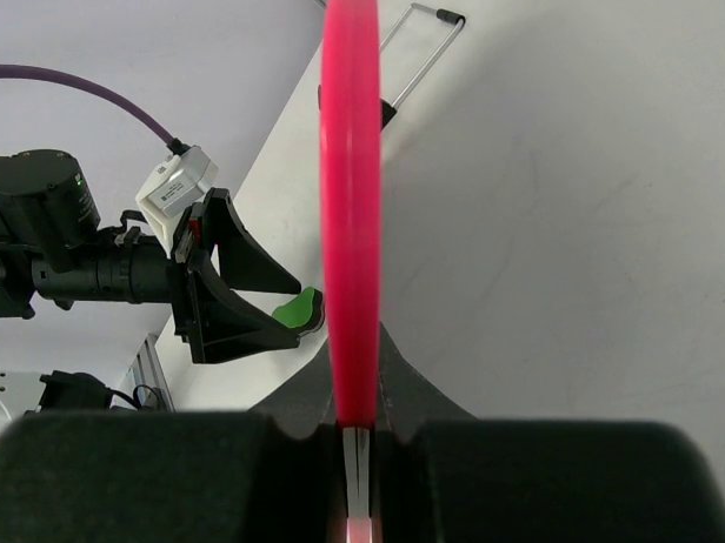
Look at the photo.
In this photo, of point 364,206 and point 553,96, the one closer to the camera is point 364,206.
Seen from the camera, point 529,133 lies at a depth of 323 mm.
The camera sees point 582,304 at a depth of 237 mm.
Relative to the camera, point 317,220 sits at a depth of 522 mm.
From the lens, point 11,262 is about 331 mm away.
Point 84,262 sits 334 mm from the camera.
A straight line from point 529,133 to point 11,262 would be 384 mm long.
